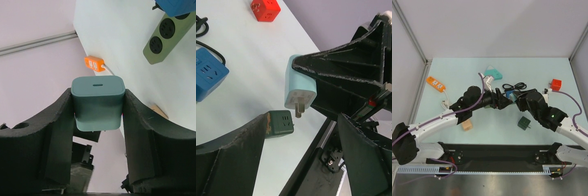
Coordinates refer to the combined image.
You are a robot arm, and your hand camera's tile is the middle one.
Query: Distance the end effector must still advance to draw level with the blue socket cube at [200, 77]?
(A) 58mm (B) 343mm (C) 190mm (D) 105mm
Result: (D)
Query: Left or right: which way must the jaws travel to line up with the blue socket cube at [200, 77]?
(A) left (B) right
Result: (A)
